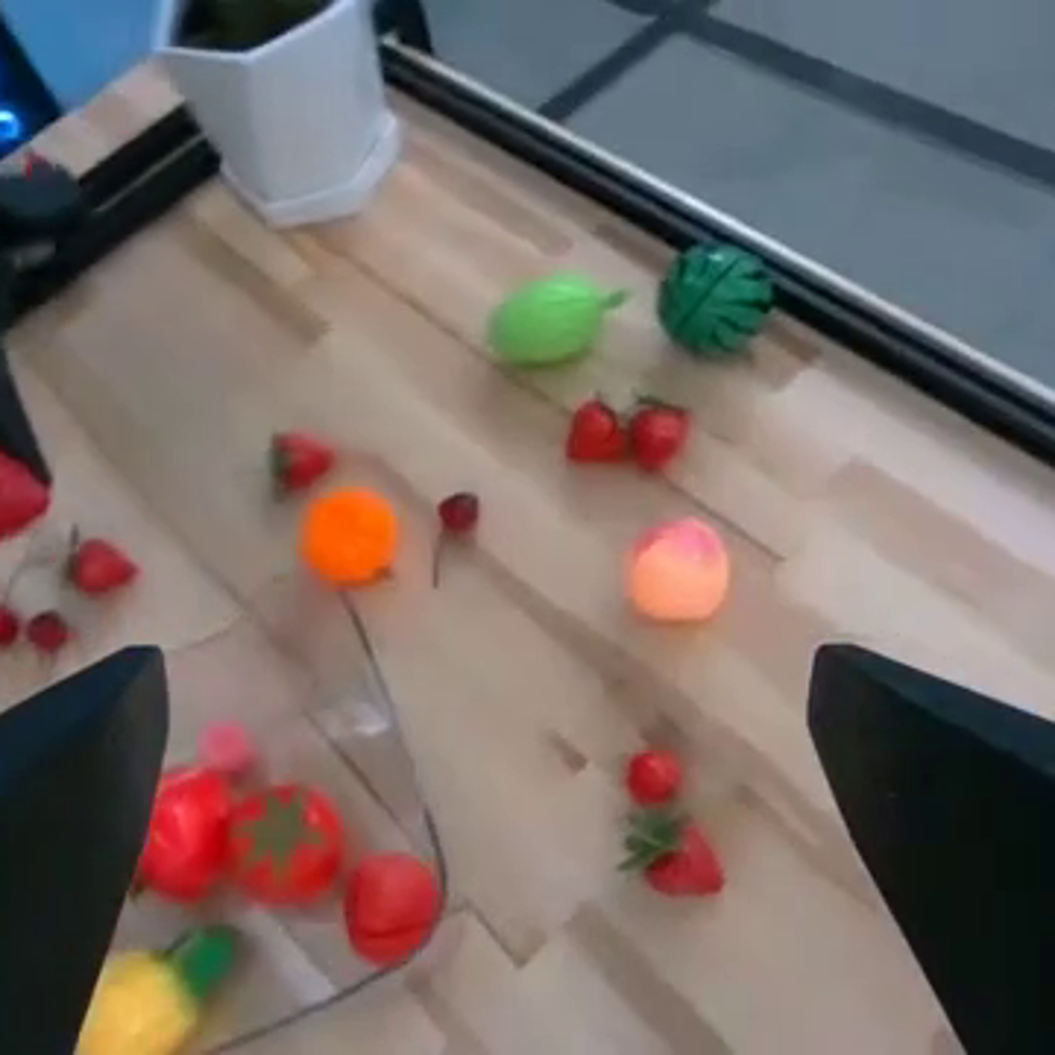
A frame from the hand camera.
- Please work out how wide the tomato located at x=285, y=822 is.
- I'd say 50 millimetres.
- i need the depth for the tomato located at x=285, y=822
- Maybe 423 millimetres.
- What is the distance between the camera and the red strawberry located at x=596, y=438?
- Depth: 521 millimetres.
